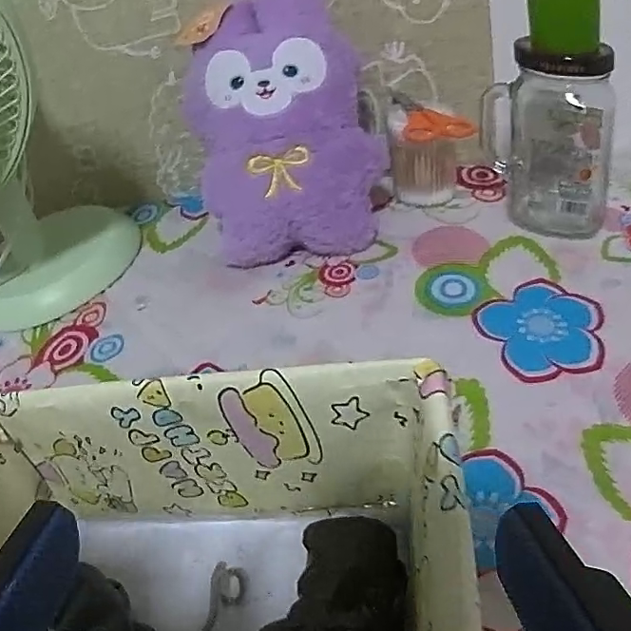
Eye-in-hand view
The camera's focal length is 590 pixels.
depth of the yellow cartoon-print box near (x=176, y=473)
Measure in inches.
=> 9.4 in
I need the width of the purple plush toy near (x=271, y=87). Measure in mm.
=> 117 mm
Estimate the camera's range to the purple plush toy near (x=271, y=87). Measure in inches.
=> 15.4 in
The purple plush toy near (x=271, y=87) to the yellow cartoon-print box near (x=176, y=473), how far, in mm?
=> 286 mm
